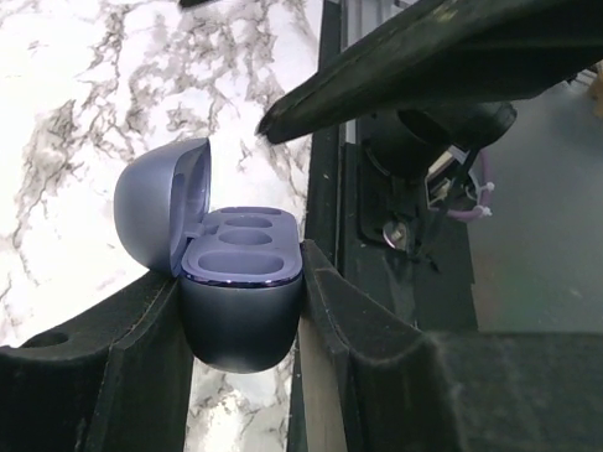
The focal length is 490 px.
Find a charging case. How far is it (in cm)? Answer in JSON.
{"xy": [233, 259], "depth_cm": 10.8}
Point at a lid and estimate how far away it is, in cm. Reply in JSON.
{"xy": [161, 195], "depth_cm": 9.8}
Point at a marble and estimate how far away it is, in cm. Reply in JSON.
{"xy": [13, 105], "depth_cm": 36.5}
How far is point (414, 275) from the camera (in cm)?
40.4
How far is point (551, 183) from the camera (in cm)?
55.0
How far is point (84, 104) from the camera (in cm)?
39.0
